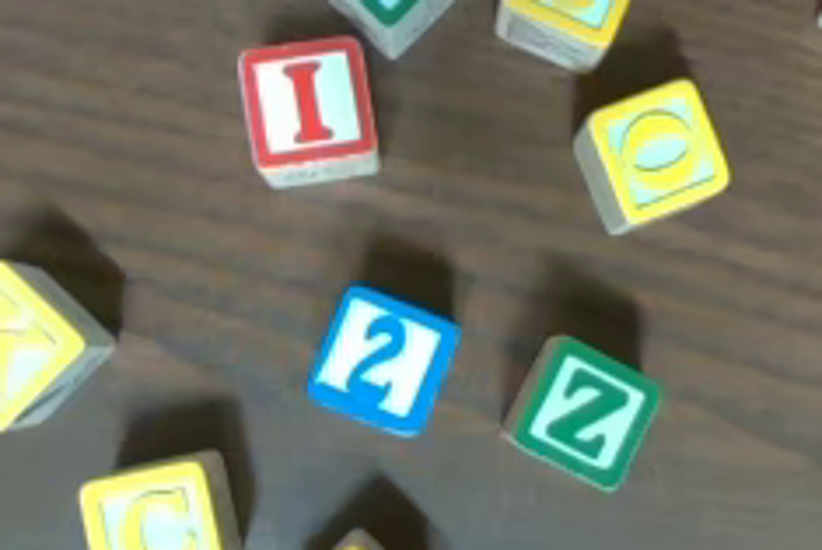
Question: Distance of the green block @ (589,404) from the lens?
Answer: about 0.283 metres

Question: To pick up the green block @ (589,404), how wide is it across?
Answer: about 0.032 metres

